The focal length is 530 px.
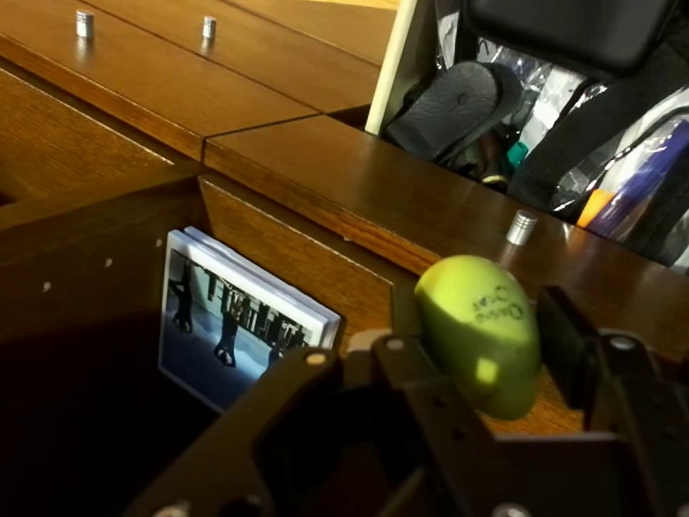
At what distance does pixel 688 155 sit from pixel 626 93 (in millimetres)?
55

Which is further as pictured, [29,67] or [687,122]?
[29,67]

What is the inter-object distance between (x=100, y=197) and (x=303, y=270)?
103 mm

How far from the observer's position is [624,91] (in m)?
0.321

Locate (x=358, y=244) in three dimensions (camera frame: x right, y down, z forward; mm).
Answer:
(7, -7, 274)

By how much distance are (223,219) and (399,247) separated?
106 millimetres

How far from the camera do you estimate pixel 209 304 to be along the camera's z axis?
0.305 m

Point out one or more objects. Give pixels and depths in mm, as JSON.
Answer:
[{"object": "egg", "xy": [478, 337], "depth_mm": 148}]

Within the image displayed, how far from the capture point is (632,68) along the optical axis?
0.312 meters

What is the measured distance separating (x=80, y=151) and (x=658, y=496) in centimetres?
36.6

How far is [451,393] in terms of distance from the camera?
98 mm

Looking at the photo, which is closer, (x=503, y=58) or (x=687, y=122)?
(x=687, y=122)

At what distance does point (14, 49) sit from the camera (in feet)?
1.193

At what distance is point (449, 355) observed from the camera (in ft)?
0.499

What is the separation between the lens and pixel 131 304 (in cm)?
30.7

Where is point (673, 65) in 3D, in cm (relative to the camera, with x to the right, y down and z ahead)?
(19.6, -11.5, 30.3)

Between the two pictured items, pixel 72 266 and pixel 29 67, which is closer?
pixel 72 266

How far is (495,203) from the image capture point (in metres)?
0.332
